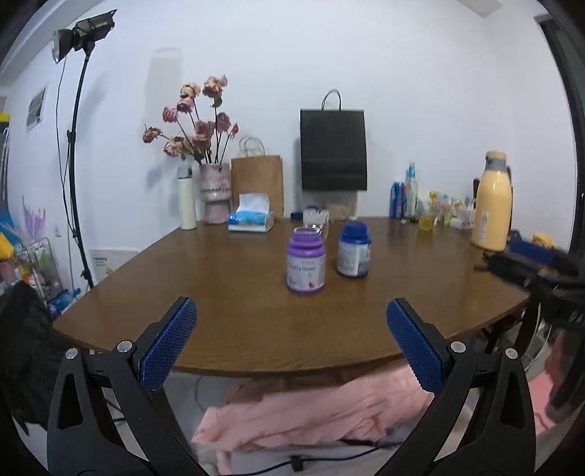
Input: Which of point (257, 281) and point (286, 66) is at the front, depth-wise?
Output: point (257, 281)
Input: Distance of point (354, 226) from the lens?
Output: ~40.1 cm
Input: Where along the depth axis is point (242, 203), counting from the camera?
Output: ~78.7 cm
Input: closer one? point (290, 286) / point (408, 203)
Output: point (290, 286)
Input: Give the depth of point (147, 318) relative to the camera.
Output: ~26.8 cm
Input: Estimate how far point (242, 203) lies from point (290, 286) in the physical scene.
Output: ~49.4 cm
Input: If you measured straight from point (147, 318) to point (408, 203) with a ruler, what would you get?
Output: ~104.5 cm
